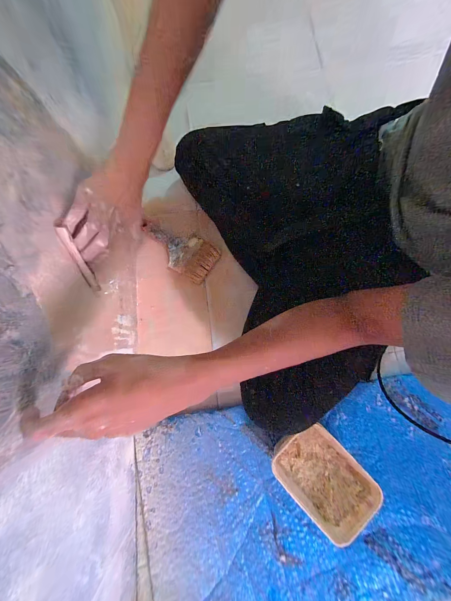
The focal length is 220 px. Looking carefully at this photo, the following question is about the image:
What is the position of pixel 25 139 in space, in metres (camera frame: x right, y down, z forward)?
(-0.224, -0.181, 0.244)

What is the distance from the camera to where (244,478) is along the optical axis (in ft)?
1.383

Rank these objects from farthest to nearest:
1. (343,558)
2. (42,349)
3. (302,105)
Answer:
(302,105), (343,558), (42,349)

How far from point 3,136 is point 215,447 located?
1.780 feet

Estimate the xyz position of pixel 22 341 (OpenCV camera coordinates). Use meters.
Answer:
(-0.205, 0.041, 0.219)

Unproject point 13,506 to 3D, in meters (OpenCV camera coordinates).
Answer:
(-0.193, 0.187, 0.197)

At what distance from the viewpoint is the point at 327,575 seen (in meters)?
0.407

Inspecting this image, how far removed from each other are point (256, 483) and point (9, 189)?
585 mm

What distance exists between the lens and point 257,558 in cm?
39.7

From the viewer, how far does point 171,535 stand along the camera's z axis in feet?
1.278

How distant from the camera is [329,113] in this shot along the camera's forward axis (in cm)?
40.3

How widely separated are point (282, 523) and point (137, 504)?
0.915 ft

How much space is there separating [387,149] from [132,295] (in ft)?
1.885

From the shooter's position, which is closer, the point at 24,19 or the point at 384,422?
the point at 24,19

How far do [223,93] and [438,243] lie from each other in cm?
65.5

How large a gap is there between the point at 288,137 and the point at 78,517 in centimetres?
68.9

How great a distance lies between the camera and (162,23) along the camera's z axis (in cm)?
25.0

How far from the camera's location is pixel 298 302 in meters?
0.431

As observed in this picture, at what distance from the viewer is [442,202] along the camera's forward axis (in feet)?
1.180

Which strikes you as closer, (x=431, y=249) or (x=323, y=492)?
(x=431, y=249)

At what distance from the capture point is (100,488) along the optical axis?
1.052 feet

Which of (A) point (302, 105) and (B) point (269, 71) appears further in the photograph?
(A) point (302, 105)

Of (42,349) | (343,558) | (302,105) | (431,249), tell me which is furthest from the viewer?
(302,105)
